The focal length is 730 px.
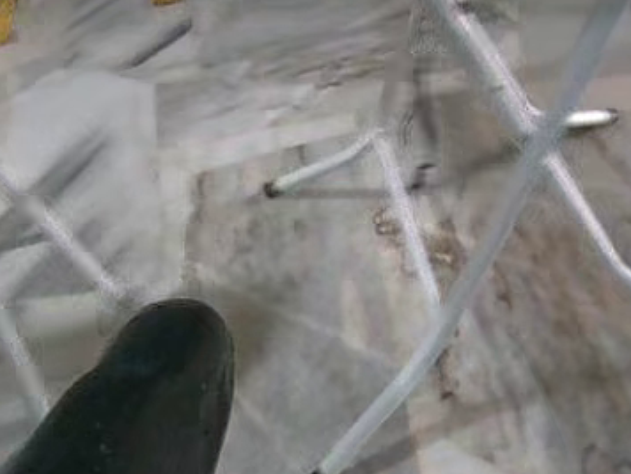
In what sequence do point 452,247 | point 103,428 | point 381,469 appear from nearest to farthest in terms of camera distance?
point 103,428 < point 381,469 < point 452,247

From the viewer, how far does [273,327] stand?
1.03 m

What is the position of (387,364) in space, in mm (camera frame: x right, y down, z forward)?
(95, 169, 936)

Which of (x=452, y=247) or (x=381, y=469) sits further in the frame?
(x=452, y=247)

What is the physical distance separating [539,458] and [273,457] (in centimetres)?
32.4

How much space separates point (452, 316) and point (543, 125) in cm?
23.7

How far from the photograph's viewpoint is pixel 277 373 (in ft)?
3.18

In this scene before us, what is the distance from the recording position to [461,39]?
1.977ft

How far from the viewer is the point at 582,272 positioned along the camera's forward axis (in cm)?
96.5

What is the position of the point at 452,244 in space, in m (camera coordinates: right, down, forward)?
(0.207, 0.011, 1.066)

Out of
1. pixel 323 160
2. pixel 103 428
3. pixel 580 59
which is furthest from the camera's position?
pixel 323 160

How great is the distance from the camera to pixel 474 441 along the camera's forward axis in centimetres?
83.0

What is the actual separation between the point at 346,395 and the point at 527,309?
0.27 m

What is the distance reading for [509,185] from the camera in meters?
0.66

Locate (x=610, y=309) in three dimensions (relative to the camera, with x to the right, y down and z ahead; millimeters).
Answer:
(394, 96, 911)

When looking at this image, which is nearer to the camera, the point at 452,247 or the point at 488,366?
the point at 488,366

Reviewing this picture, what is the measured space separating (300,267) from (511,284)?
0.32 meters

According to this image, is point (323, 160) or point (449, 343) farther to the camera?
point (323, 160)

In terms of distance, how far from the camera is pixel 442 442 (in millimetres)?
839

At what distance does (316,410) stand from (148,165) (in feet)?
2.12

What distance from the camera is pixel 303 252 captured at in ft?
3.67

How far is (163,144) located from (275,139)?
21.6 cm

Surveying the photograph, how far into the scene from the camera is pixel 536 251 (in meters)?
1.01
